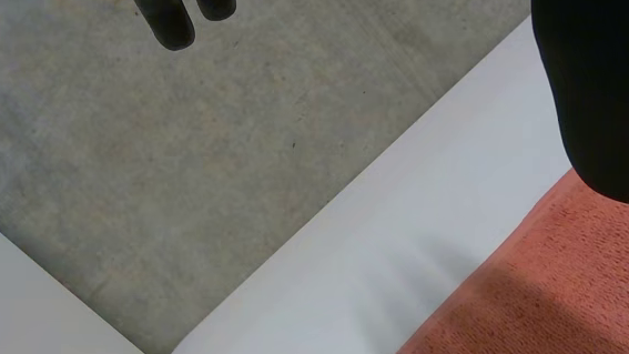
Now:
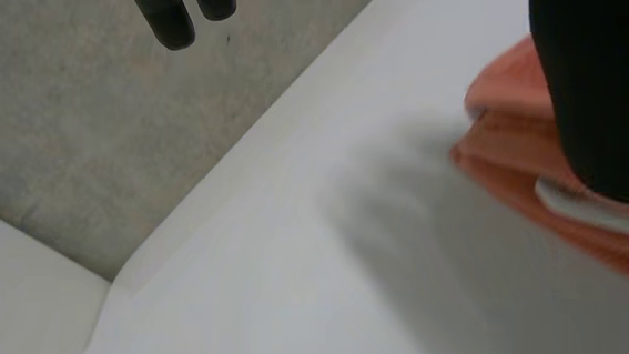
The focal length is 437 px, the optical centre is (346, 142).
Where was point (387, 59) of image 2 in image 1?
[447, 175]
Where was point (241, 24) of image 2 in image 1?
[307, 132]
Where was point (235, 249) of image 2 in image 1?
[303, 345]
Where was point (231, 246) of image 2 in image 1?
[298, 342]
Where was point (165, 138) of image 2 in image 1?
[229, 227]
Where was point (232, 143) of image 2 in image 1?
[288, 236]
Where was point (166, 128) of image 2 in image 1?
[231, 218]
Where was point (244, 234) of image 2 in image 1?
[311, 331]
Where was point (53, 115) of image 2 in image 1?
[135, 201]
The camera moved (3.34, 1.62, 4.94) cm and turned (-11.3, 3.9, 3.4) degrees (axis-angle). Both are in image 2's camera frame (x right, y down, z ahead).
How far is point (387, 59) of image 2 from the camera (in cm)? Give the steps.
Match in image 1: (447, 175)
Lens distortion: small
Corrected for the turn = (447, 175) rotated by (11.3, -3.9, -3.4) degrees = (416, 83)
Disparity in x = 416 - 387 = 29 px
Pixels from centre = 416 - 346 = 70 px
Depth = (focal length * move right - pixels from centre * move ahead) / disparity = (437 * 3.34 - 70 * 4.94) / 29 = (1459.58 - 345.8) / 29 = 1113.78 / 29 = 38.4 cm
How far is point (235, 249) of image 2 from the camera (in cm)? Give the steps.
Match in image 1: (303, 345)
Lens distortion: small
Corrected for the turn = (303, 345) rotated by (11.3, -3.9, -3.4) degrees = (286, 252)
Disparity in x = 286 - 235 = 51 px
Pixels from centre = 286 - 346 = -60 px
Depth = (focal length * move right - pixels from centre * move ahead) / disparity = (437 * 3.34 - (-60) * 4.94) / 51 = (1459.58 - (-296.4)) / 51 = 1755.98 / 51 = 34.4 cm
